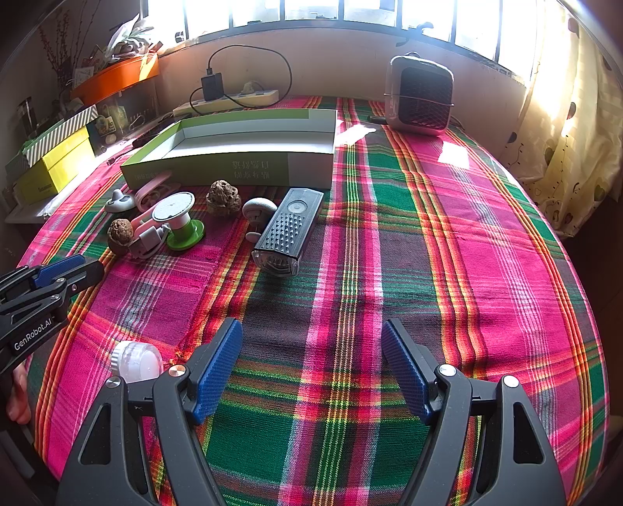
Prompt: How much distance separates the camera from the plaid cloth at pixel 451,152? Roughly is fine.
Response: 29 cm.

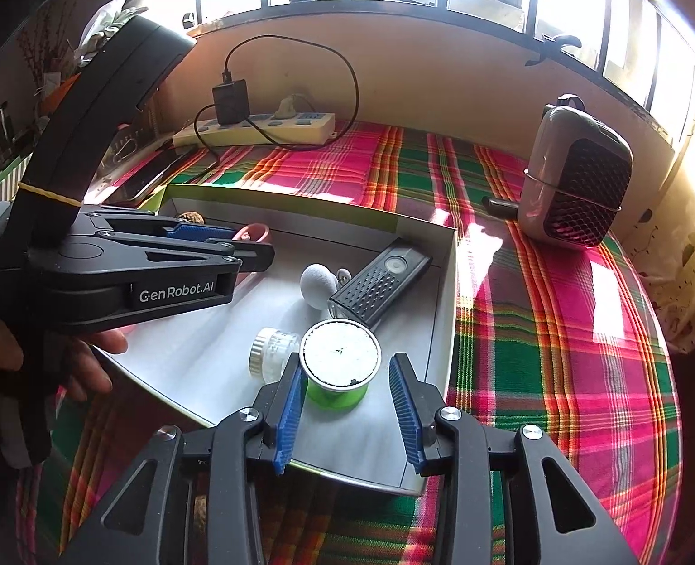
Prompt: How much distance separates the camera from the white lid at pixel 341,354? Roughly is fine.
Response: 11 cm.

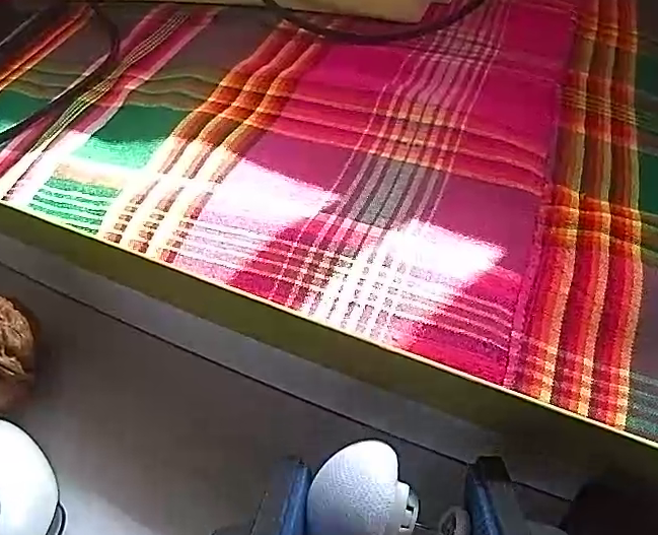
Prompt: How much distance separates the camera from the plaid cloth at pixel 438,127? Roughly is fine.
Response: 21 cm.

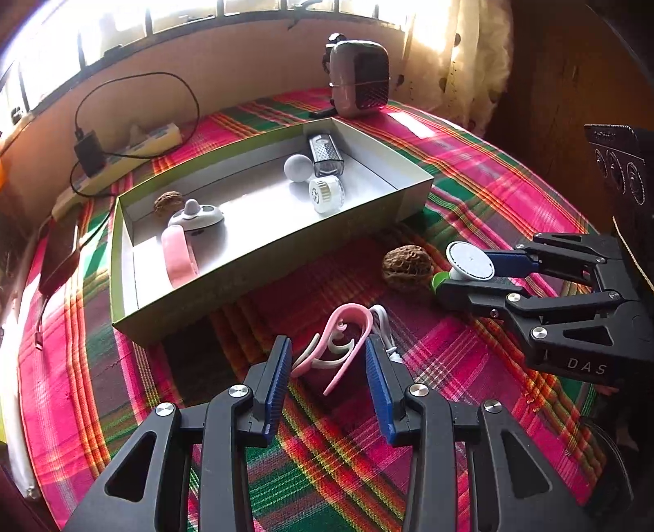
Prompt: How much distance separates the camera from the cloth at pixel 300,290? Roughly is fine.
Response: 16 cm.

